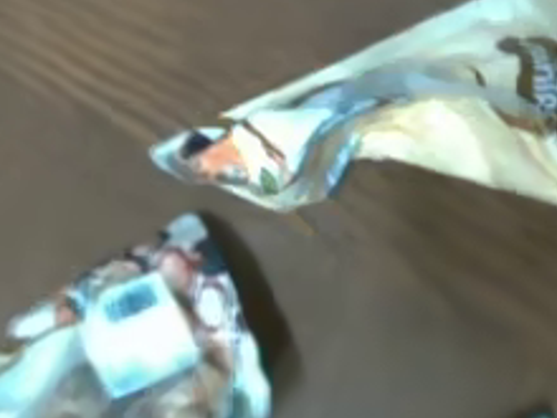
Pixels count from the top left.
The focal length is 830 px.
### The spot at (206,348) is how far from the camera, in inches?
approximately 13.8 inches

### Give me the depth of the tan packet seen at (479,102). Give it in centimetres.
approximately 34.9 centimetres

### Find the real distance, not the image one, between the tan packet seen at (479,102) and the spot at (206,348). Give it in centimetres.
approximately 15.6 centimetres

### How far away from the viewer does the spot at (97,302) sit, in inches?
approximately 14.2 inches

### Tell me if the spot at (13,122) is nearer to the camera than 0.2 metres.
no

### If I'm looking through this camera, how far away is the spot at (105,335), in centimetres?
approximately 35.0 centimetres

